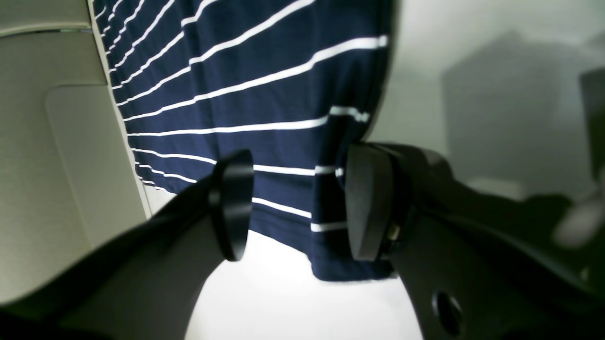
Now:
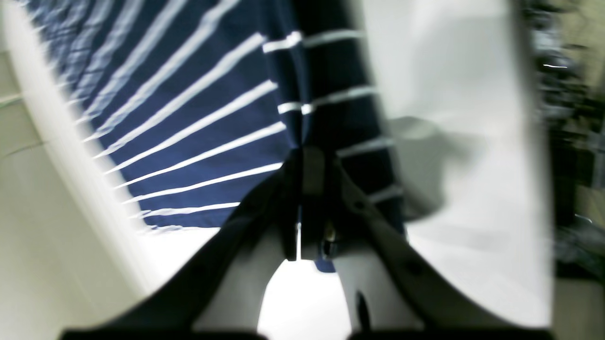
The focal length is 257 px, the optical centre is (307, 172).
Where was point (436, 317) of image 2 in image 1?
on the gripper
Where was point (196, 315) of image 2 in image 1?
on the gripper
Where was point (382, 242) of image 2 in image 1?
on the gripper
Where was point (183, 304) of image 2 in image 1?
on the gripper
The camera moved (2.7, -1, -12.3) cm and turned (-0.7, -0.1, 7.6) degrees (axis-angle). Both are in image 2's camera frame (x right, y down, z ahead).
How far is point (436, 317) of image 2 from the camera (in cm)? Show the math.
In image 1: it moves with the camera, so can't triangulate
Depth by eye ≈ 5.0 cm
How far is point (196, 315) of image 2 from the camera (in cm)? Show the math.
In image 1: it moves with the camera, so can't triangulate
Depth by eye ≈ 5.0 cm
